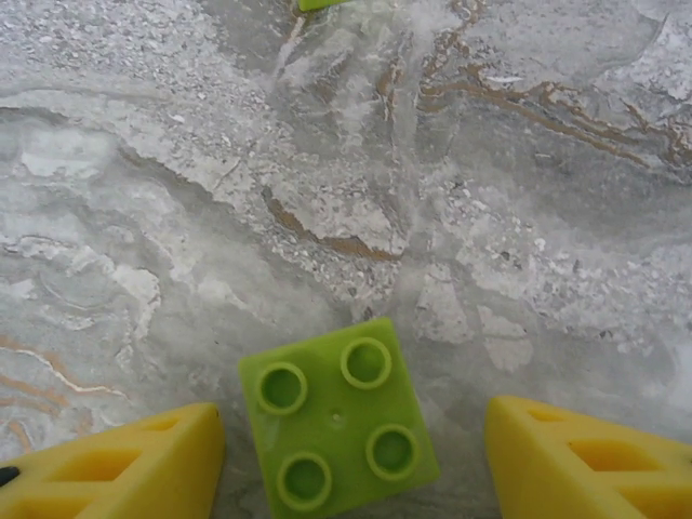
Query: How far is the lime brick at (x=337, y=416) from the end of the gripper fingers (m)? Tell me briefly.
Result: From the fingertips, the distance to the lime brick at (x=337, y=416) comes to 0.016 m.
